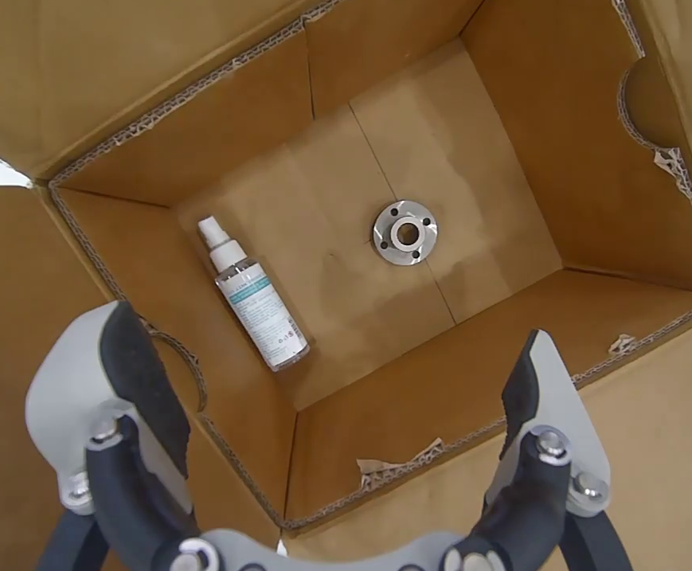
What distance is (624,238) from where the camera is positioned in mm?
247

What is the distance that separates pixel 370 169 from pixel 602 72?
15.0 centimetres

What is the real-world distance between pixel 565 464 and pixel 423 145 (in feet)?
0.87

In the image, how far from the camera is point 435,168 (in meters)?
0.30

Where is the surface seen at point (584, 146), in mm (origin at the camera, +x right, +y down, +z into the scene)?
(148, -86, 241)

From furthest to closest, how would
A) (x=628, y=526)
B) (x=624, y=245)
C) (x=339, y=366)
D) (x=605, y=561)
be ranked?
(x=339, y=366) > (x=624, y=245) > (x=628, y=526) > (x=605, y=561)

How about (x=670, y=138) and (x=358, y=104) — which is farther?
(x=358, y=104)

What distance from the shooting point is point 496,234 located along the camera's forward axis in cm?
31.6

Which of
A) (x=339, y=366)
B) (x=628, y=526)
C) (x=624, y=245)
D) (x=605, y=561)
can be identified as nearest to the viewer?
(x=605, y=561)

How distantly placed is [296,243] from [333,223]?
32mm

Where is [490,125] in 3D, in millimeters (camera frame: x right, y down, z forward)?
(112, -123, 303)

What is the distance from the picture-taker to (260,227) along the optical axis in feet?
0.95

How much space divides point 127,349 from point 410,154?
10.12 inches

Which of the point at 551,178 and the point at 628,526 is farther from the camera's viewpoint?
the point at 551,178

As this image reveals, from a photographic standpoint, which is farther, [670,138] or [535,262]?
[535,262]

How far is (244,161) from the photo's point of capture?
0.27 m

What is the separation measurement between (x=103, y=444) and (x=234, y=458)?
14.9 centimetres

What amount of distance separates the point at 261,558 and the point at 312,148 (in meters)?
0.27

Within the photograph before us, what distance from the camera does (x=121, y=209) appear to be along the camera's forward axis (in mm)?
216

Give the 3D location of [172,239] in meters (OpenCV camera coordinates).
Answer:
(-0.120, -0.032, 0.261)

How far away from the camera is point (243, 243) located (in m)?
0.29

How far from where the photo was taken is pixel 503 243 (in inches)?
12.50

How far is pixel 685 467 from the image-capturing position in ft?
0.57
